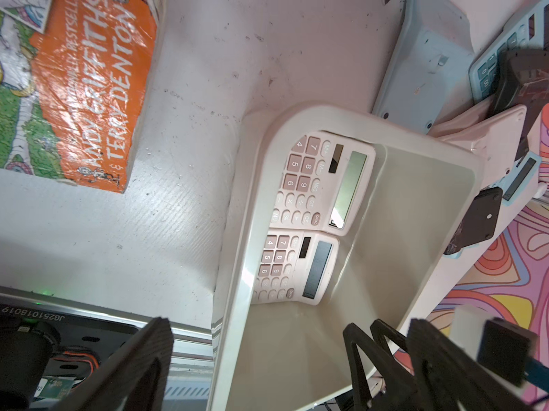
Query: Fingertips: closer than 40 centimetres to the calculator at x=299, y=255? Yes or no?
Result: yes
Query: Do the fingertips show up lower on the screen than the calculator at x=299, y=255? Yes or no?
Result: yes
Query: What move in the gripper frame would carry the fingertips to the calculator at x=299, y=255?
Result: left by 0.4 centimetres, then down by 12.1 centimetres, then forward by 19.7 centimetres
